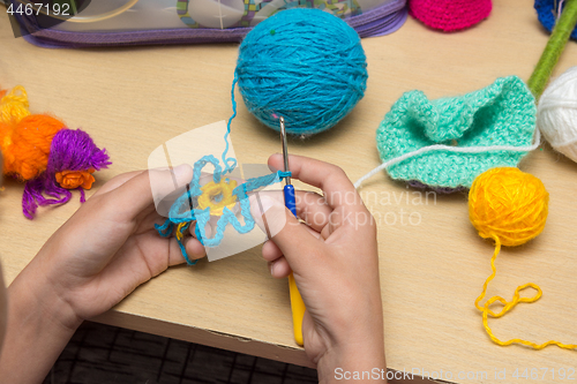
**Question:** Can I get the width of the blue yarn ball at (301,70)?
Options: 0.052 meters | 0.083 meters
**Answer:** 0.083 meters

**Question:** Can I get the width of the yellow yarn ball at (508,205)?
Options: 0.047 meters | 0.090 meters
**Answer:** 0.047 meters

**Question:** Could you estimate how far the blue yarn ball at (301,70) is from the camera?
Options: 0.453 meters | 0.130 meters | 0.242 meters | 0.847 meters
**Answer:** 0.453 meters

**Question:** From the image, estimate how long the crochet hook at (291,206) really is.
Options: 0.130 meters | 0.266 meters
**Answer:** 0.130 meters

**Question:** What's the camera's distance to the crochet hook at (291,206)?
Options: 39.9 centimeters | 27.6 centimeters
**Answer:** 39.9 centimeters

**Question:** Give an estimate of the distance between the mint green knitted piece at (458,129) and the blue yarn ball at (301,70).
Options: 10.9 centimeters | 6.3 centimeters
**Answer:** 10.9 centimeters

